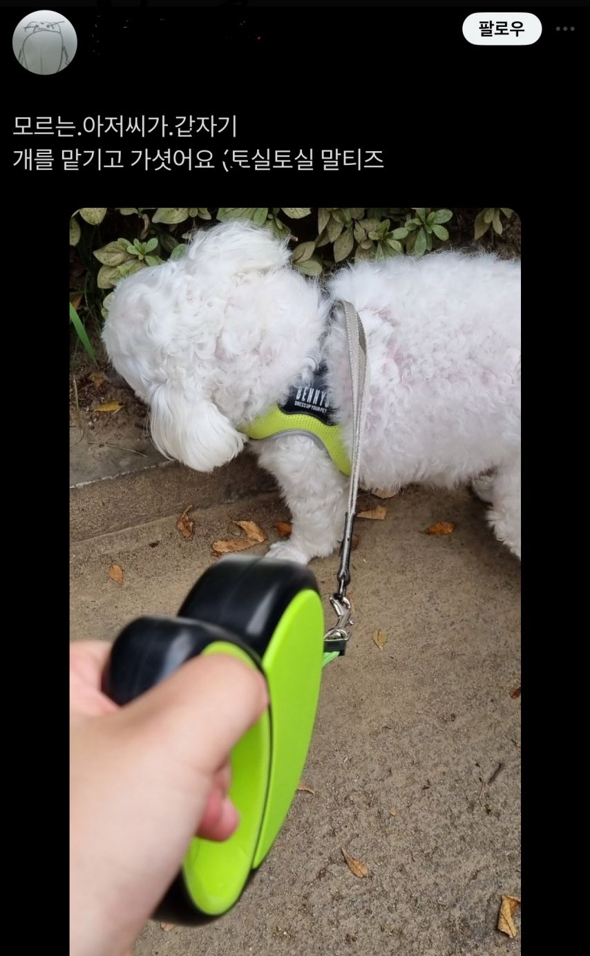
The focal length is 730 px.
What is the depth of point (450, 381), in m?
0.481
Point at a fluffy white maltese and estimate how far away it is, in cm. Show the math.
Location: (290, 329)
Endpoints: (106, 326), (519, 409)
Size in the image = √((519 − 106)² + (409 − 326)²) = 421 px
Physical size ≈ 29.0 cm
Depth = focal length × physical size ÷ size in the image = 730 × 29.0 ÷ 421 = 50.3 cm
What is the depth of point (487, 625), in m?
0.586
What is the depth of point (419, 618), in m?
0.589
